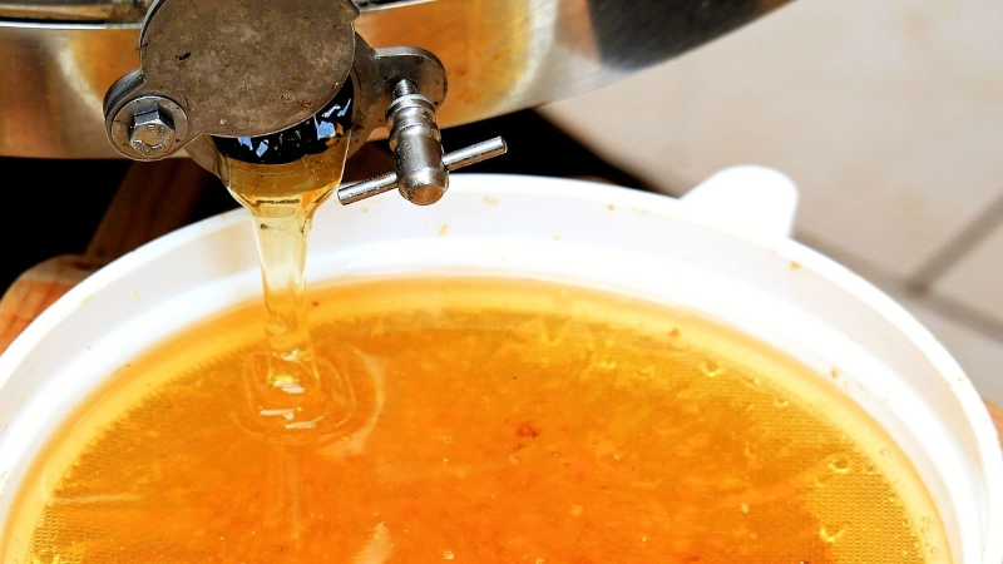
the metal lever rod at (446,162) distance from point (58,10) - 12.3cm
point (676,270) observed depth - 60.8cm
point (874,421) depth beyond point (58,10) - 8.7cm
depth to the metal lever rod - 47.2cm
